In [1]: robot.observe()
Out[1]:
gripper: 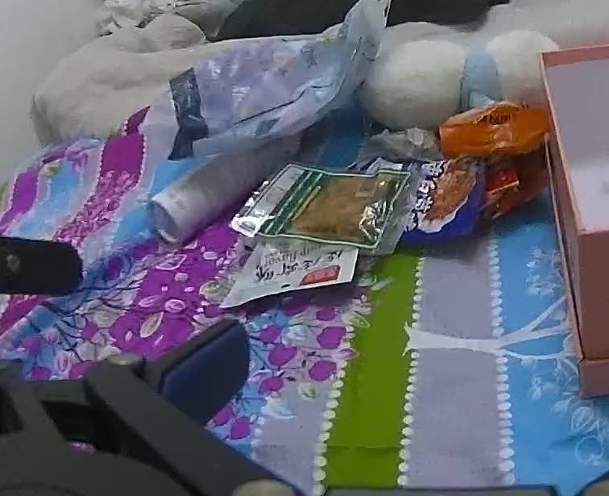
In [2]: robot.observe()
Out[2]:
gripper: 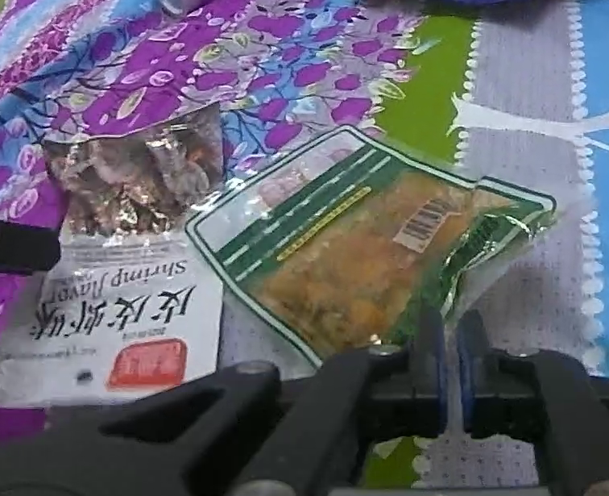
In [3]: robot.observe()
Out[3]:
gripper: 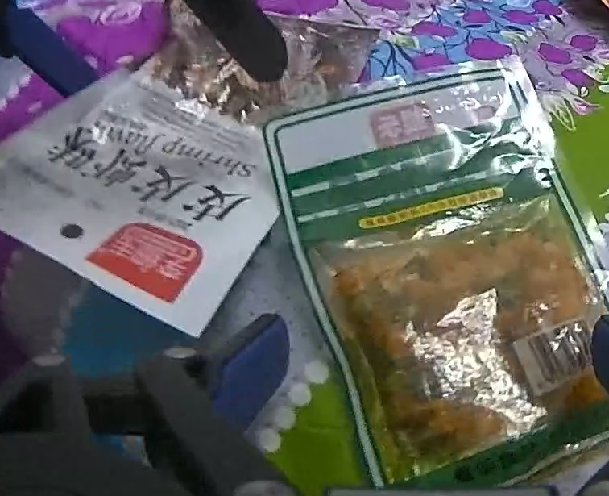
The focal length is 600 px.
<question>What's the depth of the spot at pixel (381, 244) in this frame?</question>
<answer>19.4 centimetres</answer>
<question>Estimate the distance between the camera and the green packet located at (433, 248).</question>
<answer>19.0 centimetres</answer>
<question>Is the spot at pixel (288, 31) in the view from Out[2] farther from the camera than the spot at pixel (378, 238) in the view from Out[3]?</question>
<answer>yep</answer>
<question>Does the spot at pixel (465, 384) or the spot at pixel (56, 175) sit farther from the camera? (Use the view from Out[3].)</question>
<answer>the spot at pixel (56, 175)</answer>
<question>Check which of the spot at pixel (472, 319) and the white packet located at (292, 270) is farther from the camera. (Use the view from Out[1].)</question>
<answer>the white packet located at (292, 270)</answer>
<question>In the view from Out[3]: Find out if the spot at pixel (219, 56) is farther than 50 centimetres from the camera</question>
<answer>nope</answer>
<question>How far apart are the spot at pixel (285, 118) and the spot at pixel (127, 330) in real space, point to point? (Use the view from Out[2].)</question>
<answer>14.2 centimetres</answer>
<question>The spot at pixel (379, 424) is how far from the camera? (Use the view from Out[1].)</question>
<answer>34.9 centimetres</answer>
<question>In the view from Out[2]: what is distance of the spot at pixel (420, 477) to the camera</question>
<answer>17.5 centimetres</answer>
